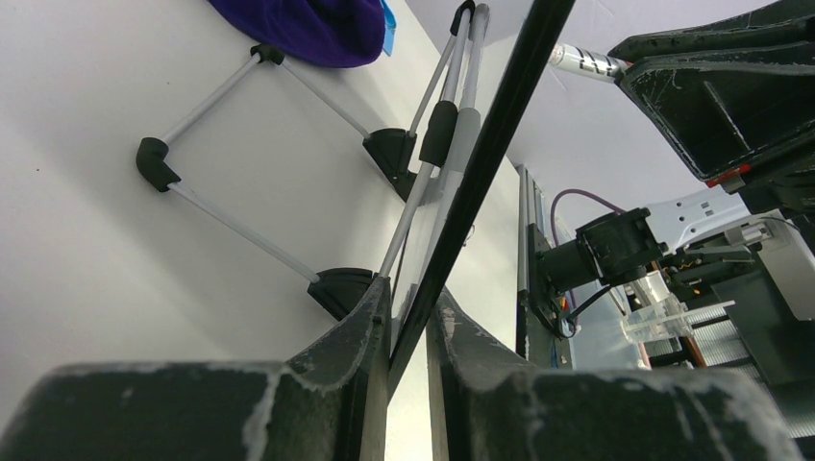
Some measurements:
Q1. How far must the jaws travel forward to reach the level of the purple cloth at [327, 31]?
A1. 278 mm

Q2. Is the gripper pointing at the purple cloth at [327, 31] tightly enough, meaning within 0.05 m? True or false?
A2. false

